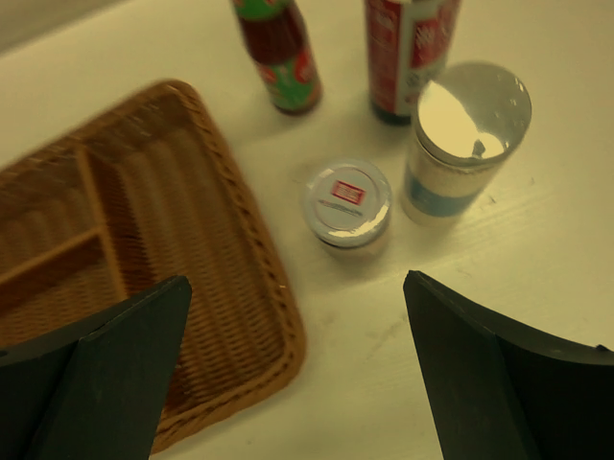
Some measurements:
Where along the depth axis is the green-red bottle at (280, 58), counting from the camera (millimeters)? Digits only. 297
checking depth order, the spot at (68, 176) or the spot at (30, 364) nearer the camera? spot at (30, 364)
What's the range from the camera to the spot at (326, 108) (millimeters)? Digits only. 378
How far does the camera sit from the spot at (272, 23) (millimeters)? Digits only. 268
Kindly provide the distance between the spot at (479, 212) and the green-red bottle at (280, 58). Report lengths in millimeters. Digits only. 213
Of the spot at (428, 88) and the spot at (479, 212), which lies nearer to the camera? spot at (428, 88)
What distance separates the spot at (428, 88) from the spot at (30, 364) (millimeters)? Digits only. 207
